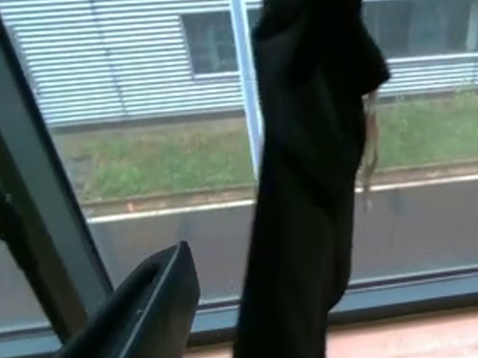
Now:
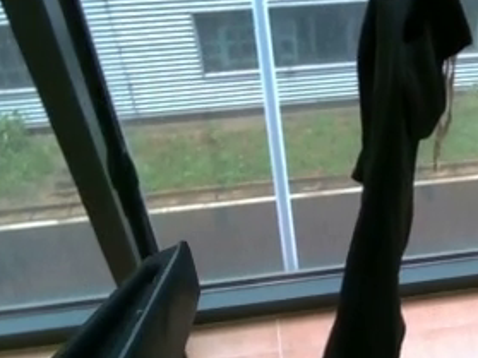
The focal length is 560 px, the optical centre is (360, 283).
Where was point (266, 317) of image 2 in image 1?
[225, 344]
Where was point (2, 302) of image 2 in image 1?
out of view
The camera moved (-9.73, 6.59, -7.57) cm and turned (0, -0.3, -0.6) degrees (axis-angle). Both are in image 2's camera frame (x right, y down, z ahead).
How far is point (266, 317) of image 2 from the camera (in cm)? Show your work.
Same point in image 1: (225, 344)
Lens distortion: small
Corrected for the turn = (225, 344) rotated by (0, 0.3, 0.6) degrees = (227, 343)
Parallax in x = 227 - 266 = -39 px
Pixels from centre = 227 - 360 = -133 px
Depth = (focal length * move right - pixels from centre * move ahead) / parallax = (560 * (-9.73) - (-133) * (-7.57)) / (-39) = (-5448.8 - 1006.81) / (-39) = -6455.61 / (-39) = 165.5 cm
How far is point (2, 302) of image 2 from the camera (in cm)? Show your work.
Same point in image 1: out of view, so can't triangulate
Estimated depth ≈ 172.6 cm
